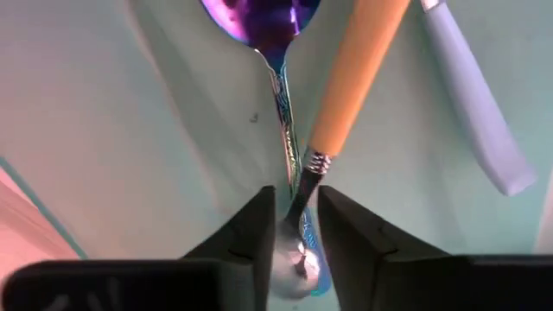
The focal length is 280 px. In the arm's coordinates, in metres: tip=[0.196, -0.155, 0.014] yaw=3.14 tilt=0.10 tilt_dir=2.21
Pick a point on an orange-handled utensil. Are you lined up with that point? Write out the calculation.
Orange-handled utensil: at (304, 186)
Going straight down, the gripper lands at: (297, 182)
Gap right in the image ~ 0.003 m
Gap up in the image ~ 0.000 m
Image right, in the arm's axes = (cos(yaw), sin(yaw)) = (cos(3.14), sin(3.14)) = (-1.000, 0.002)
Image up, in the arm's axes = (-sin(yaw), cos(yaw)) = (-0.002, -1.000)
Move = gap right * image right + gap up * image up = 0.003 * (-1.000, 0.002) + 0.000 * (-0.002, -1.000) = (-0.003, 0.000) m
Target = tip + move = (0.196, -0.155) + (-0.003, 0.000) = (0.193, -0.155) m
Distance to move = sqrt((-0.003)**2 + 0.000**2) = 0.003 m
Lined up (within 0.02 m)? 0.003 < 0.02, so yes
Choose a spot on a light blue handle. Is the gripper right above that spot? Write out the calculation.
Light blue handle: at (472, 95)
Going straight down, the gripper lands at: (297, 182)
Gap right in the image ~ 0.071 m
Gap up in the image ~ 0.037 m
Image right, in the arm's axes = (cos(yaw), sin(yaw)) = (cos(3.14), sin(3.14)) = (-1.000, 0.002)
Image up, in the arm's axes = (-sin(yaw), cos(yaw)) = (-0.002, -1.000)
Move = gap right * image right + gap up * image up = 0.071 * (-1.000, 0.002) + 0.037 * (-0.002, -1.000) = (-0.071, -0.037) m
Target = tip + move = (0.196, -0.155) + (-0.071, -0.037) = (0.125, -0.192) m
Distance to move = sqrt((-0.071)**2 + (-0.037)**2) = 0.080 m
Lined up (within 0.02 m)? 0.080 >= 0.02, so no
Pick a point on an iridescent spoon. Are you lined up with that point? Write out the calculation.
Iridescent spoon: at (281, 104)
Going straight down, the gripper lands at: (297, 182)
Gap right in the image ~ -0.006 m
Gap up in the image ~ 0.033 m
Image right, in the arm's axes = (cos(yaw), sin(yaw)) = (cos(3.14), sin(3.14)) = (-1.000, 0.002)
Image up, in the arm's axes = (-sin(yaw), cos(yaw)) = (-0.002, -1.000)
Move = gap right * image right + gap up * image up = -0.006 * (-1.000, 0.002) + 0.033 * (-0.002, -1.000) = (0.006, -0.033) m
Target = tip + move = (0.196, -0.155) + (0.006, -0.033) = (0.202, -0.188) m
Distance to move = sqrt(0.006**2 + (-0.033)**2) = 0.034 m
Lined up (within 0.02 m)? 0.034 >= 0.02, so no
